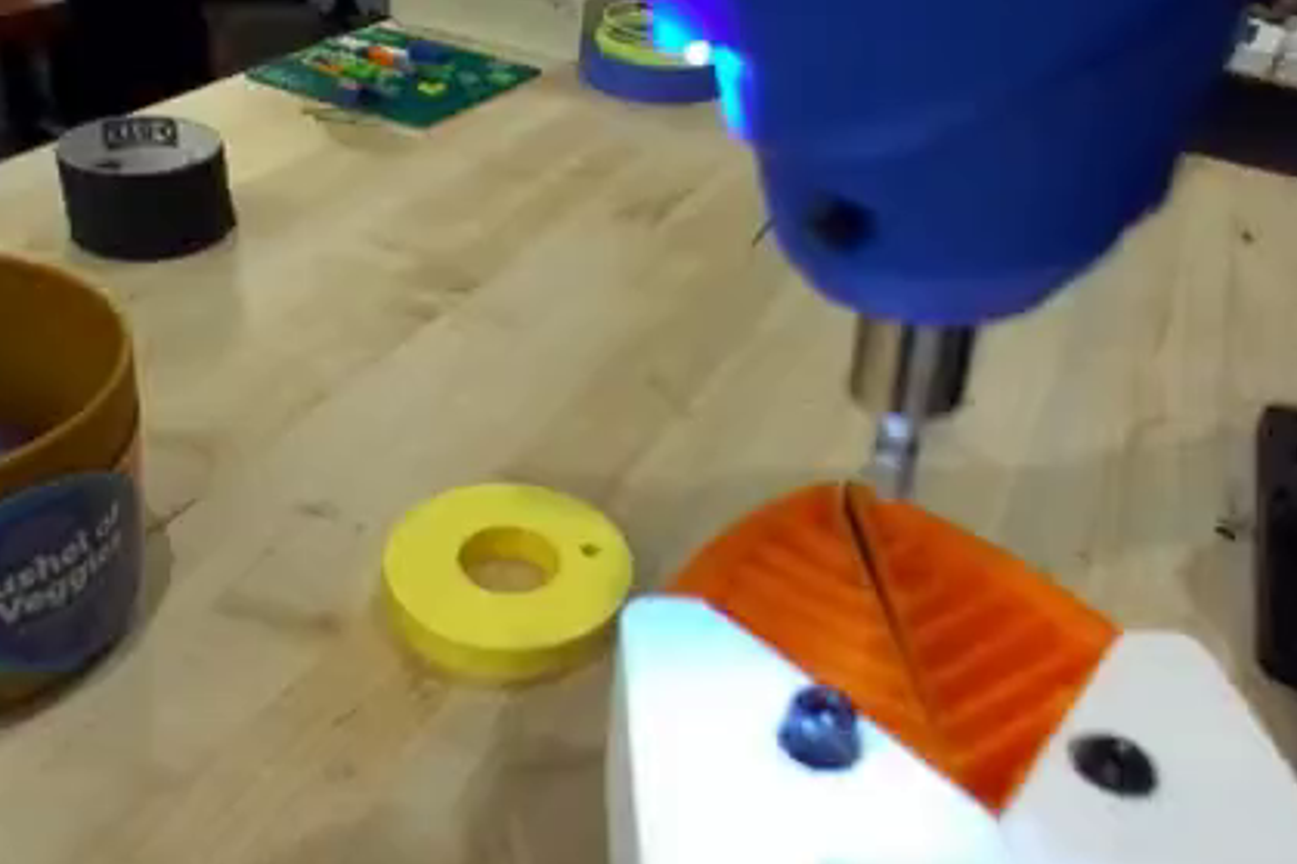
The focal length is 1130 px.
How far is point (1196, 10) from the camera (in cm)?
7.9
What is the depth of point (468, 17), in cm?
93.4
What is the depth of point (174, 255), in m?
0.595
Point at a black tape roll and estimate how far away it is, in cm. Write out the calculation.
Position in the image: (150, 187)
Edge pixels: (64, 198), (227, 177)
Size in pixels = sqrt((227 - 64)^2 + (198 - 177)^2) = 164 px
Physical size ≈ 8.1 cm
Depth = focal length * physical size / size in pixels = 1130 * 8.1 / 164 = 55.8 cm
